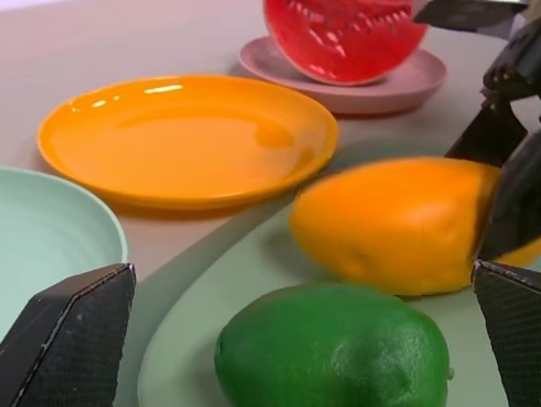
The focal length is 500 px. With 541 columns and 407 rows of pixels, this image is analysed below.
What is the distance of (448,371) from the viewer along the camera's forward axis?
143 mm

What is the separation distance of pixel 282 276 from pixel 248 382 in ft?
0.30

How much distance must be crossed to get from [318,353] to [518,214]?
0.349 feet

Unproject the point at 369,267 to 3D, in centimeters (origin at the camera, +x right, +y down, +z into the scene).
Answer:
(4.0, 2.6, 20.2)

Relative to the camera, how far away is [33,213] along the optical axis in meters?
0.26

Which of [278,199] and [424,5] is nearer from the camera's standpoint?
[424,5]

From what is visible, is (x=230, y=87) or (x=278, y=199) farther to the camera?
(x=230, y=87)

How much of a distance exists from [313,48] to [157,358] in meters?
0.35

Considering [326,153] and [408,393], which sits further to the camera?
[326,153]

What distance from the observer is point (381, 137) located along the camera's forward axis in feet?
1.21

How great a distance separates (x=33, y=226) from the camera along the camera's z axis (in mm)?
251

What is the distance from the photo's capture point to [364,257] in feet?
0.66

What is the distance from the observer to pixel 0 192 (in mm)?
267

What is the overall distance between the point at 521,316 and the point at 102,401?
0.07 meters

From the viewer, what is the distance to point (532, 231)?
0.19 m

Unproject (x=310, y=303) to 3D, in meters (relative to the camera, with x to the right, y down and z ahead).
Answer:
(0.012, 0.030, 0.147)

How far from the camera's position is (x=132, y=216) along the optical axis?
0.894 ft

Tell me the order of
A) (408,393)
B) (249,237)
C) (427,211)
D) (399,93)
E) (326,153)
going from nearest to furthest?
1. (408,393)
2. (427,211)
3. (249,237)
4. (326,153)
5. (399,93)

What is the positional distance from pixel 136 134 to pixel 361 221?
0.683 ft

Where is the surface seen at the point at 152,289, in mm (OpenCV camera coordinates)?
(-53, 39, 221)

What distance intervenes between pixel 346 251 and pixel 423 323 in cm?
6.4

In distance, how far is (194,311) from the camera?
20.5 cm

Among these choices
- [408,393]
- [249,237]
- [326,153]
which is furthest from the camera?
[326,153]
